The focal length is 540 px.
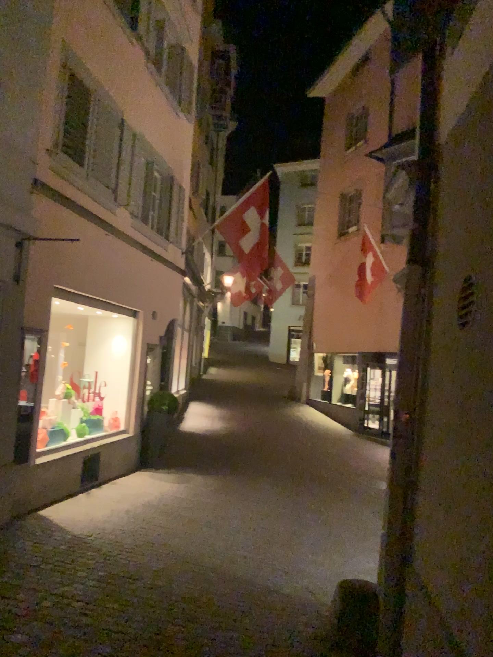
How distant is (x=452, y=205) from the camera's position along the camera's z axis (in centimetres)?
312

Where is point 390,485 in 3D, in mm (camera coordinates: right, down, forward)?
(921, 1042, 3467)

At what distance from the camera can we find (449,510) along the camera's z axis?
8.24ft

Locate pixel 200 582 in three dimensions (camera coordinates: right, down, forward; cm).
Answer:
(-39, 224, 468)

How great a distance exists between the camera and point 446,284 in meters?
3.04

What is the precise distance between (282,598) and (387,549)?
1486 mm

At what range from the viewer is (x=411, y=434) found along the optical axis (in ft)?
11.1

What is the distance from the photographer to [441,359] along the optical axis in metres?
2.89

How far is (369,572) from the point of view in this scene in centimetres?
489

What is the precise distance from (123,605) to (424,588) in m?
2.44

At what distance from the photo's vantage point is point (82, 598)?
412 centimetres

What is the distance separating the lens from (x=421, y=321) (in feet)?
10.6

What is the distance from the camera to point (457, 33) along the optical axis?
9.66 feet

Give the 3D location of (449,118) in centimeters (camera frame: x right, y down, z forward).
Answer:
(114, -113, 304)
